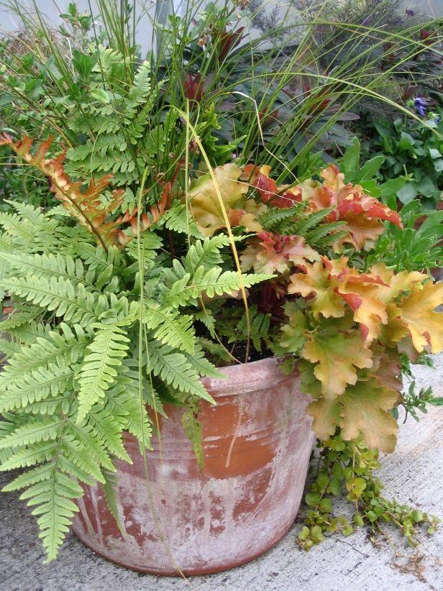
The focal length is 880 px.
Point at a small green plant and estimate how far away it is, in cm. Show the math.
Pixel: (359, 494)
Edge pixels: (313, 477), (429, 534)
Span in pixels = √((429 - 313)² + (534 - 477)²) = 129 px
Real span ≈ 19.4 cm
Depth = focal length × real span / span in pixels = 880 × 19.4 / 129 = 132.3 cm
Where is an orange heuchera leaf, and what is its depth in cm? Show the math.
Pixel: (351, 209)
Edge pixels: (321, 185), (380, 234)
Span in pixels = √((380 - 321)² + (234 - 185)²) = 77 px
Real span ≈ 10.0 cm
Depth = focal length × real span / span in pixels = 880 × 10.0 / 77 = 114.3 cm
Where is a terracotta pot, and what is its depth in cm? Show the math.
Pixel: (218, 492)
Edge pixels: (114, 561), (306, 401)
Span in pixels = √((306 - 114)² + (561 - 401)²) = 250 px
Real span ≈ 32.7 cm
Depth = focal length × real span / span in pixels = 880 × 32.7 / 250 = 115.1 cm
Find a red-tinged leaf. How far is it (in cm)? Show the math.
Pixel: (276, 253)
Edge pixels: (240, 257), (317, 252)
Span in pixels = √((317 - 240)² + (257 - 252)²) = 77 px
Real span ≈ 9.5 cm
Depth = focal length × real span / span in pixels = 880 × 9.5 / 77 = 108.6 cm
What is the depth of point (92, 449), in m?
0.97
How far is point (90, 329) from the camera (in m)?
1.02
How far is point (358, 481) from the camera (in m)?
1.29
